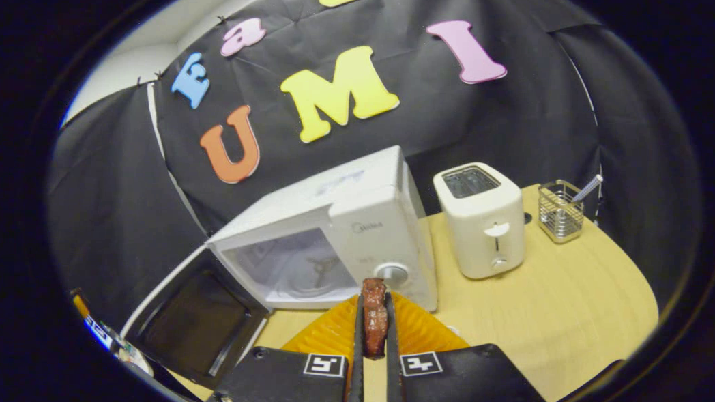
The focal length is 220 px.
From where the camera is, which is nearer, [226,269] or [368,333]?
[368,333]

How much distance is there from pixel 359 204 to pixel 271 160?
0.654 m

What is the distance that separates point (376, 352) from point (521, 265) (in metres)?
0.356

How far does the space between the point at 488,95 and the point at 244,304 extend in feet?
3.033

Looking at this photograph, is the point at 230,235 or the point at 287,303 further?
the point at 287,303

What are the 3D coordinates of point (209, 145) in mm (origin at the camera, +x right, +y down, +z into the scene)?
(-679, -296, 795)

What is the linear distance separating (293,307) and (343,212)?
32.8cm

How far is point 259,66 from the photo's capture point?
0.631m

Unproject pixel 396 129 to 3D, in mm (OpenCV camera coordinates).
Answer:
(123, -261, 654)

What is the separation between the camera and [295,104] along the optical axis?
2.315 ft

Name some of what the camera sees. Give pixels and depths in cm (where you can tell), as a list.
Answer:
- wire basket [559,218]
- white toaster [483,222]: 27.2 cm
- white microwave [373,212]: 23.2 cm

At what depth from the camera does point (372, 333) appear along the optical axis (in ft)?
0.306

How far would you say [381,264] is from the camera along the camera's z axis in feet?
0.853

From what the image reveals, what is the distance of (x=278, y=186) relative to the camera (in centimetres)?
80.4

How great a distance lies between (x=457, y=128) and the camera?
595mm

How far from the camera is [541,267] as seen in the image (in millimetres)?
261

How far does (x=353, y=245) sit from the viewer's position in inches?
10.07

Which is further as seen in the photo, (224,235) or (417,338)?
(224,235)
